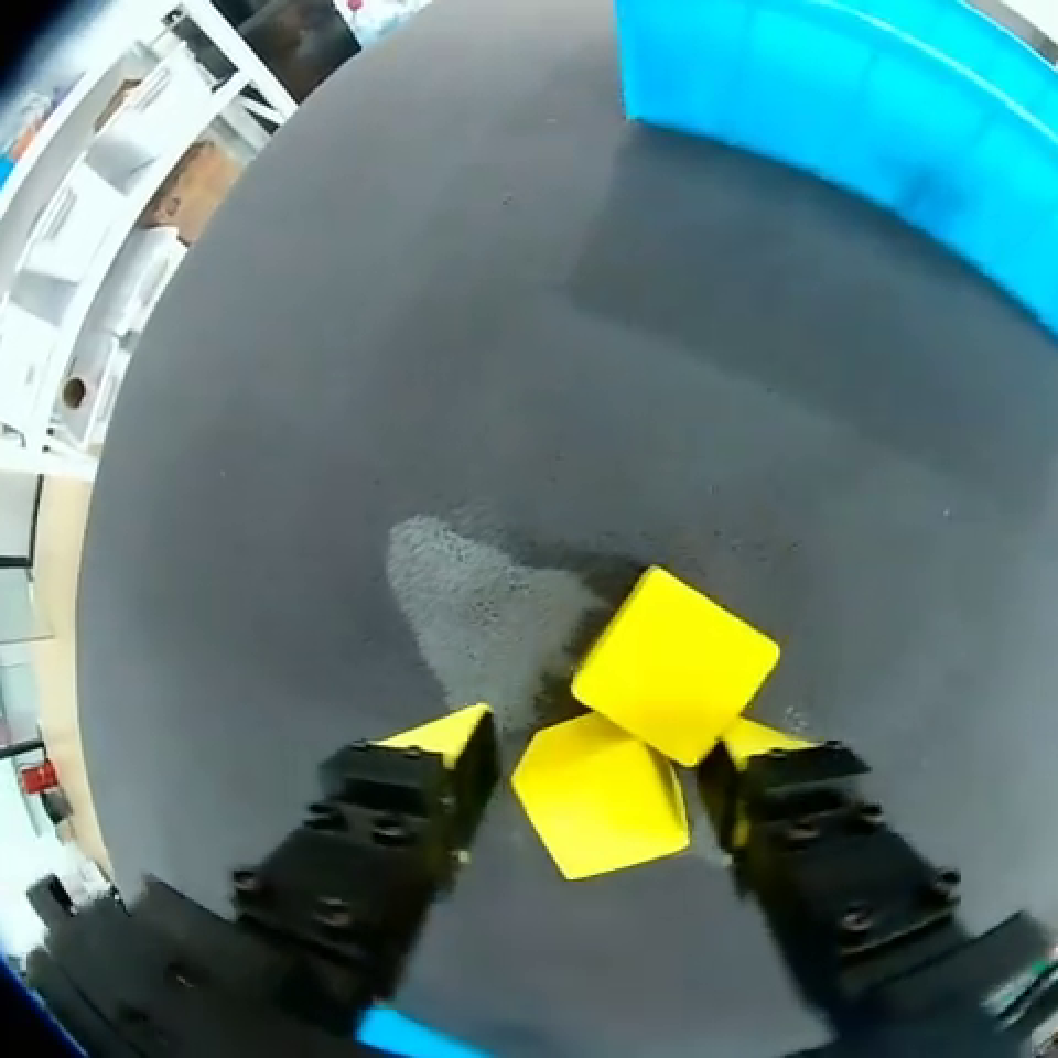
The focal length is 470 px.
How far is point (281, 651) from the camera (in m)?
0.124
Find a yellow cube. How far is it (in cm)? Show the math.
Location: (673, 666)
Opposite edges: (632, 733), (718, 604)
Size in pixels = √((718 − 632)² + (733 − 604)²) = 155 px
Physical size ≈ 3.0 cm
Distance = focal length × physical size / size in pixels = 470 × 3.0 / 155 = 9.1 cm
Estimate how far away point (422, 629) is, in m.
0.120
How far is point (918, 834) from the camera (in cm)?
10.5
